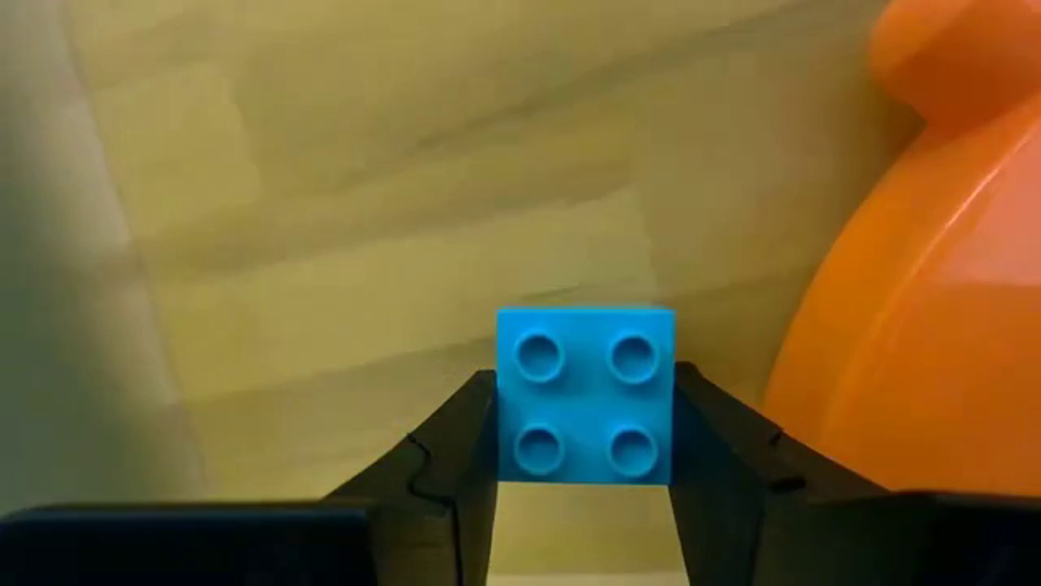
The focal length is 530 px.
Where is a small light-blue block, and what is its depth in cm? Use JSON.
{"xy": [584, 396], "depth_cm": 8.9}
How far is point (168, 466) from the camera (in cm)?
13.9
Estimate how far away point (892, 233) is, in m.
0.088
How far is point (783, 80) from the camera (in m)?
0.095
